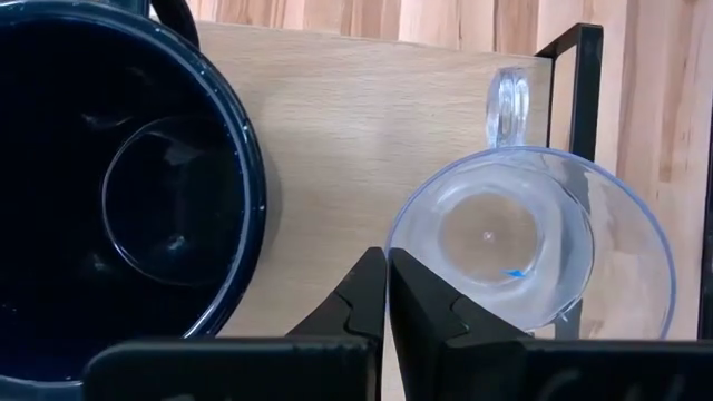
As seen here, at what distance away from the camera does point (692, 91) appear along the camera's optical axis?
355 millimetres

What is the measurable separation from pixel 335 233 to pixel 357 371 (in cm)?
14.9

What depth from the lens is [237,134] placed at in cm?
9.2

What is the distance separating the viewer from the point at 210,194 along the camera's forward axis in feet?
0.594

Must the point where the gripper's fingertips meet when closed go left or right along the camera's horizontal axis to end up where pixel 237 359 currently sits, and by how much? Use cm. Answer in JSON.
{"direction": "left", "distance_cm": 2.2}

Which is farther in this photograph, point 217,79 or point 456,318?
point 217,79

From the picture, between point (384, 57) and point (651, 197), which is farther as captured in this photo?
point (651, 197)

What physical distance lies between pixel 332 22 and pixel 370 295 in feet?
1.063

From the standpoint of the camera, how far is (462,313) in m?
0.066

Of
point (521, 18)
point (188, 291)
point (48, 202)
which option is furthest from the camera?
point (521, 18)

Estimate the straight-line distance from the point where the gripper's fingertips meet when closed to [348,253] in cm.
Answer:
7.6

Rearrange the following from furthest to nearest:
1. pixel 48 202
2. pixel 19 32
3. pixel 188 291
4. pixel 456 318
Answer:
pixel 188 291 > pixel 48 202 > pixel 19 32 > pixel 456 318

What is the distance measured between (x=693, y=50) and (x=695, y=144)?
0.306 feet

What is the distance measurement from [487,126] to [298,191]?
0.342 feet

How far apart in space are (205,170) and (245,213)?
0.342 feet

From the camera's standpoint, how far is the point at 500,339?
57 mm

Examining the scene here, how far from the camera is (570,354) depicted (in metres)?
0.035

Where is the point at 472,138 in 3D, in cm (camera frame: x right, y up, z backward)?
(6.0, 3.4, -18.8)

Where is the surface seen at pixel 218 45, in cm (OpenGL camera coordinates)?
(-7.0, 8.0, -18.0)

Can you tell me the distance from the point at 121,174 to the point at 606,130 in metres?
0.401

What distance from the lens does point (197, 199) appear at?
18.1 centimetres

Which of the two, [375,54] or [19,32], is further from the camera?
[375,54]

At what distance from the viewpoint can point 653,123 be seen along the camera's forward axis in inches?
13.86

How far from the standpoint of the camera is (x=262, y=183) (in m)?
0.093

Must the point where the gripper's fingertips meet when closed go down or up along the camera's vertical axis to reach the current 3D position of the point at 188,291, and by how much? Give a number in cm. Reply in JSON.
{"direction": "down", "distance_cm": 2.3}

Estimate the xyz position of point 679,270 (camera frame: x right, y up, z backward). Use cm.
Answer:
(31.4, -6.5, -35.0)

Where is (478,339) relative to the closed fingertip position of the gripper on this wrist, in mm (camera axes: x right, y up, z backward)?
(9, -3, 52)
